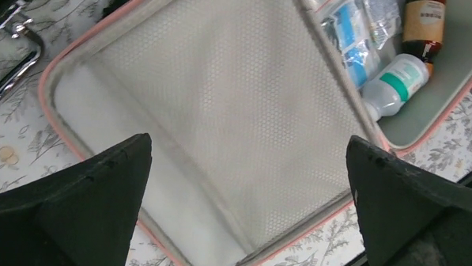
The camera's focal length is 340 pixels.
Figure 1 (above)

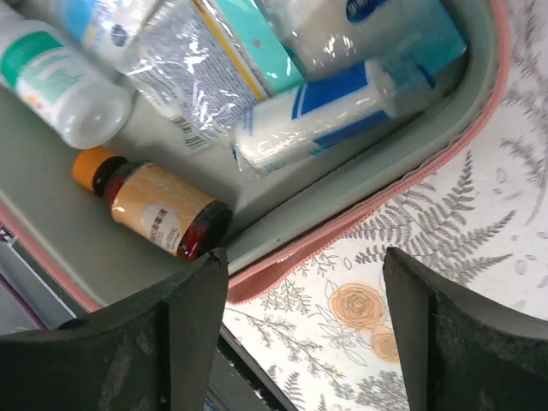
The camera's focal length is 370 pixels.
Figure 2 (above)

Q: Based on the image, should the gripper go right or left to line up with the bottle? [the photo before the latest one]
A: right
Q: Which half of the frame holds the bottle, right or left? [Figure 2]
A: left
